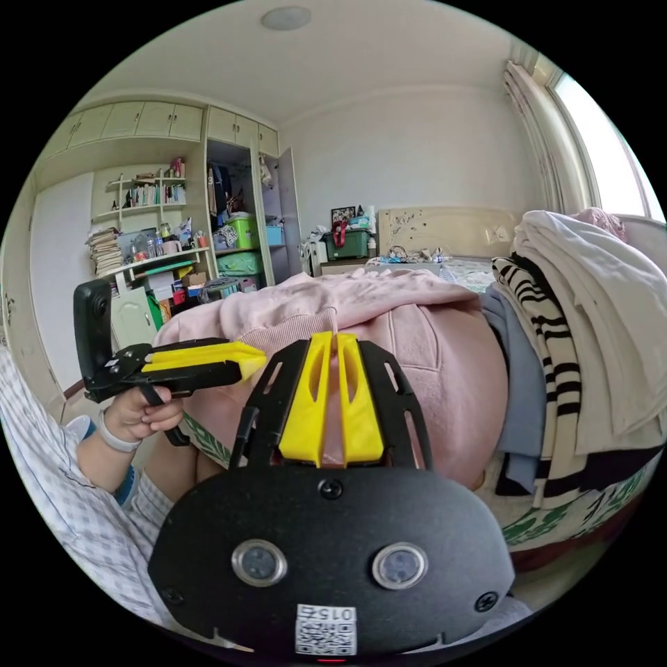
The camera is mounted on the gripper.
Q: what depth is point x=344, y=206 at
Tell me briefly.
A: Point x=344, y=206 has a depth from the camera of 1.99 meters.
Q: what depth is point x=212, y=215 at
Tell me briefly.
A: Point x=212, y=215 has a depth from the camera of 1.54 meters.
Q: what depth is point x=182, y=466 at
Tell me briefly.
A: Point x=182, y=466 has a depth from the camera of 0.27 meters.
